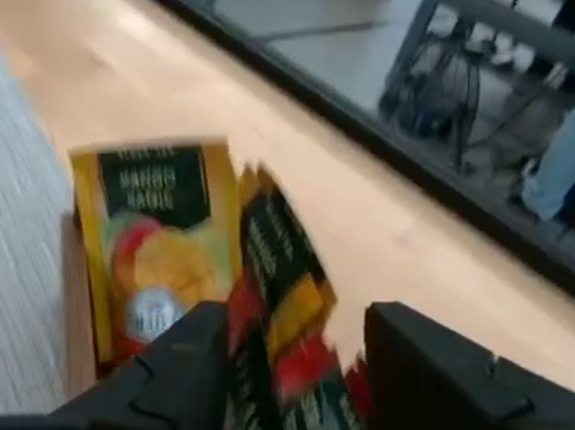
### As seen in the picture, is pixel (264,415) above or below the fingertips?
Below.

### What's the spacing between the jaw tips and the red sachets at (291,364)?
About 0.027 m.

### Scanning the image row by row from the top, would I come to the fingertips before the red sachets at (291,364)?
Yes.

